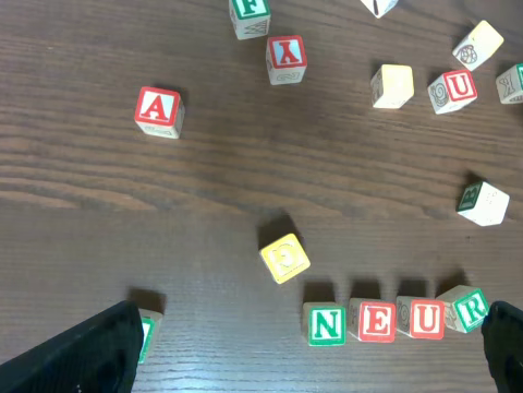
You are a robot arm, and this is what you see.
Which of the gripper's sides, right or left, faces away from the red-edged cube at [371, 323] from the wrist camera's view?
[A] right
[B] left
[B] left
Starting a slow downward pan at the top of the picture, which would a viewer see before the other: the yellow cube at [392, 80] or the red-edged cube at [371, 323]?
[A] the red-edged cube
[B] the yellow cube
[B] the yellow cube
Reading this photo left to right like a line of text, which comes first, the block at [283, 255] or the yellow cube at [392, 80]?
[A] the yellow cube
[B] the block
[B] the block
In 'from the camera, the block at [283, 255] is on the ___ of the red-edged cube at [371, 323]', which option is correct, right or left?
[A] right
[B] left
[B] left
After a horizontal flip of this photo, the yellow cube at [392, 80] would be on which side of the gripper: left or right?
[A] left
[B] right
[A] left
